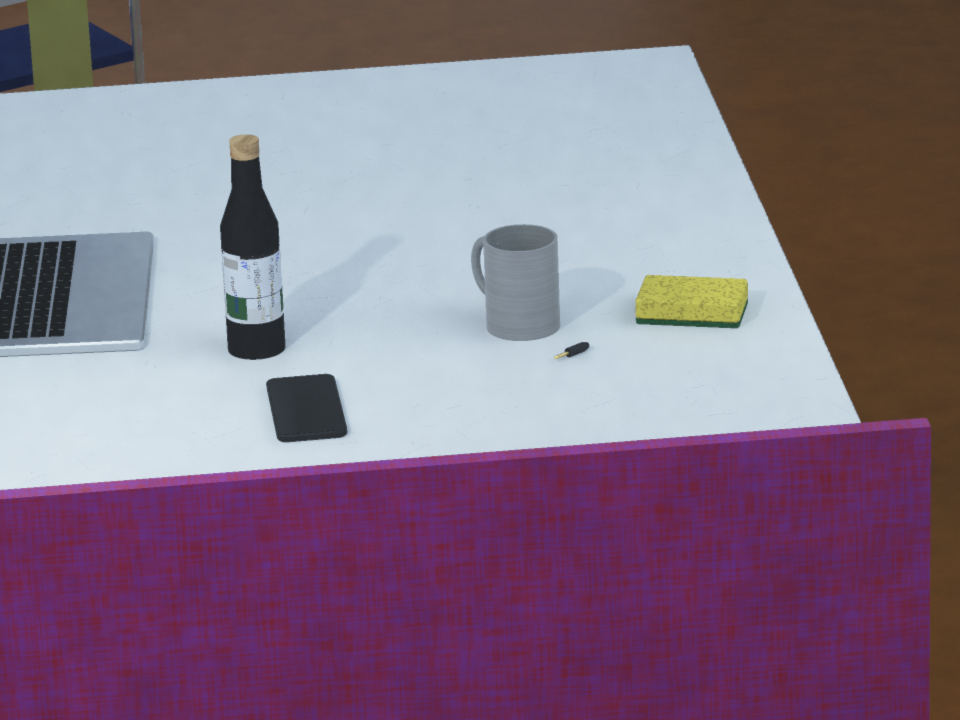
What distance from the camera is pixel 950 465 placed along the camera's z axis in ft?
20.329

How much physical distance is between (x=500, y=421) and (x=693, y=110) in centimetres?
89.2

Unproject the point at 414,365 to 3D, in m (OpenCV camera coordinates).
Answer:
(-0.067, 0.006, 4.536)

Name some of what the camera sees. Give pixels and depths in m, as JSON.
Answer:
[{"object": "phone", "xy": [306, 408], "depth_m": 4.427}, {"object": "bottle", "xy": [251, 259], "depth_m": 4.520}]

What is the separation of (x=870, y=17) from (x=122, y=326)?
11.551 ft

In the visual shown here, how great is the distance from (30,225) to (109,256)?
0.163 m

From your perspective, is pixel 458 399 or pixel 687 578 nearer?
pixel 687 578

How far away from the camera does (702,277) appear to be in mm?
4651

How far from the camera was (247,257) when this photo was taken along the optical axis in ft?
14.825

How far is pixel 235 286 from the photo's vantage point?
4.537 meters

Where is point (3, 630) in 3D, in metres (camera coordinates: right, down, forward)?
(-0.434, 0.246, 4.037)

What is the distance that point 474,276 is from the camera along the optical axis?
15.246 feet

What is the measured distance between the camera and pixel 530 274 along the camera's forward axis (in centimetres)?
455.5

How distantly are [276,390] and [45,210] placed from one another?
607mm

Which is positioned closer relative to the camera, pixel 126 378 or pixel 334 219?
pixel 126 378

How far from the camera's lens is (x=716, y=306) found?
4587 millimetres

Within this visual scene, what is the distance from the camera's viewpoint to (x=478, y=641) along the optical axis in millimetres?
4094

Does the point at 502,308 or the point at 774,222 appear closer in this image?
the point at 502,308
